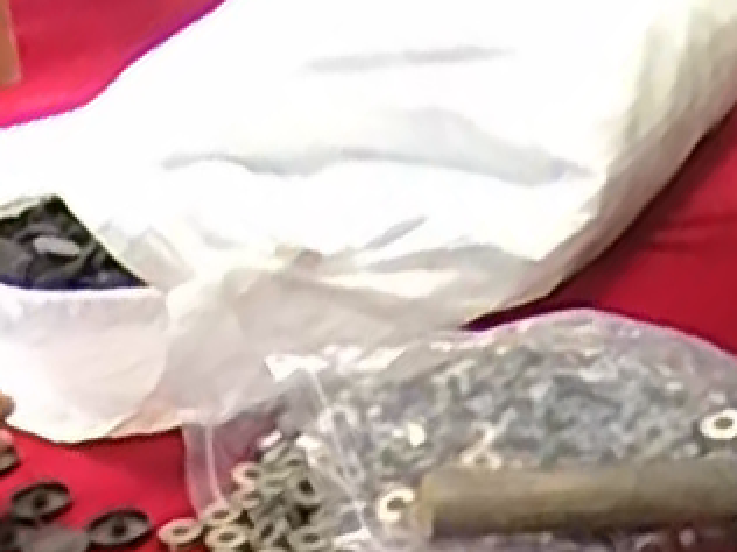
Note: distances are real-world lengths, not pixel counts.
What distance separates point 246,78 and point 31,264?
352 mm

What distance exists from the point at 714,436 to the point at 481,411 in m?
0.128

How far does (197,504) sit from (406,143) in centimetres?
35.3

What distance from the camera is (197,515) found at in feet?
2.430

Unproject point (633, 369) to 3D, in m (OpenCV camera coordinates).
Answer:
(0.127, 0.045, 0.703)

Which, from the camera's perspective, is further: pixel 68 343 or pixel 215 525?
pixel 68 343

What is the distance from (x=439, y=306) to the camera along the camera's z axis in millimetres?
897

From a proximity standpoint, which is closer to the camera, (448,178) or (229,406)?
(229,406)

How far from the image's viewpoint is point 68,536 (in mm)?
739

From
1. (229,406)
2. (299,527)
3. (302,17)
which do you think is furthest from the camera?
(302,17)

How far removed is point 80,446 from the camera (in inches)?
33.13

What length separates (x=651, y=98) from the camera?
1066mm

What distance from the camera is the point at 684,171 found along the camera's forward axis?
3.811 ft

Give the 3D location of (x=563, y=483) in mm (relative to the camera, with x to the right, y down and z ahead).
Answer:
(85, 91, 637)

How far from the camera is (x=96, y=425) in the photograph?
842mm

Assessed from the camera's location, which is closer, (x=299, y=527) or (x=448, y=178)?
(x=299, y=527)

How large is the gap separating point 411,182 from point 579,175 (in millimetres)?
114

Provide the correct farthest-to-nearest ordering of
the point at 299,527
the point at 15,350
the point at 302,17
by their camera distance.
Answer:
the point at 302,17 → the point at 15,350 → the point at 299,527

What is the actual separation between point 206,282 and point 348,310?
0.098m

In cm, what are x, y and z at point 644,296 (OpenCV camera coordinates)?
(18.8, 1.4, 100.3)

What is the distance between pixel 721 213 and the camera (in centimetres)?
110.3

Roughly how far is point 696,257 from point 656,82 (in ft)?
0.446

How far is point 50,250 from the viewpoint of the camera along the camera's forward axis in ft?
3.503
